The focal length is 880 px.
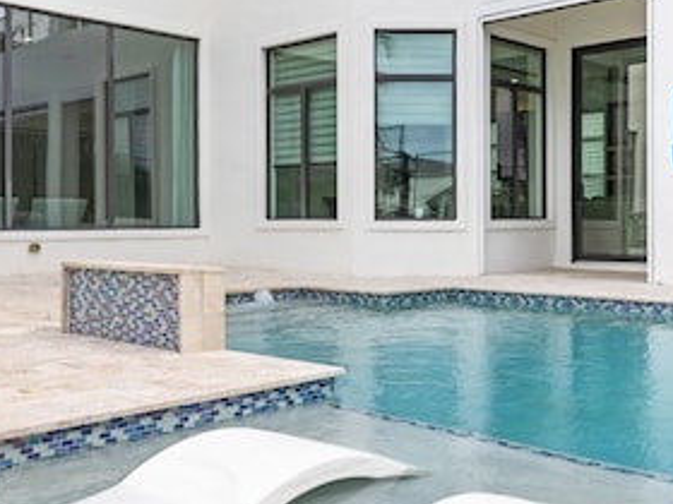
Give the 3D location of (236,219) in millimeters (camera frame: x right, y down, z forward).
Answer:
(-1228, -405, 10906)

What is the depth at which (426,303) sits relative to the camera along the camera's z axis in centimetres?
812

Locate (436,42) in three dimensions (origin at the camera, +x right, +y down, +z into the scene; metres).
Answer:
(1.10, -2.30, 9.56)

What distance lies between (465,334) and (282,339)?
1313 millimetres

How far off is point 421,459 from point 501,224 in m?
6.86

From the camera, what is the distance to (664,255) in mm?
8141

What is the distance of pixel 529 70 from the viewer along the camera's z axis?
33.9 feet

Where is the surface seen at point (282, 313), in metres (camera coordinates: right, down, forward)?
(-0.46, 0.53, 7.63)

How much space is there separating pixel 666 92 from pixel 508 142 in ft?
7.52

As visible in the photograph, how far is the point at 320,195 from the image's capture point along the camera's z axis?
1004 cm

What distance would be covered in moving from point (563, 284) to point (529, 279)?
0.69 metres

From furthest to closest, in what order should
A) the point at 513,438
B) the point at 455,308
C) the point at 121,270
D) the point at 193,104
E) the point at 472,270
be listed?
the point at 193,104 > the point at 472,270 > the point at 455,308 > the point at 121,270 > the point at 513,438

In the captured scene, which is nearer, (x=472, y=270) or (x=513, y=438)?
(x=513, y=438)

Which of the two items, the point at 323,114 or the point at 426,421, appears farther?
the point at 323,114

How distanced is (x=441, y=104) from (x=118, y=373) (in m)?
6.36

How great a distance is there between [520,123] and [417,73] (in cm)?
152

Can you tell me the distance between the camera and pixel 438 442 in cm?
342

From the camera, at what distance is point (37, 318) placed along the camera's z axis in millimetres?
5958

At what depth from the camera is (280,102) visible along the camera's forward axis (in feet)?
34.4

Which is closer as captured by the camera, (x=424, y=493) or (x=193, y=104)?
(x=424, y=493)

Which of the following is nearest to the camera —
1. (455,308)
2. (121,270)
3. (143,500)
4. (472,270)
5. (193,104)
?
(143,500)

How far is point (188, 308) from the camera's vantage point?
14.4 ft

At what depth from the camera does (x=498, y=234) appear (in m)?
9.77
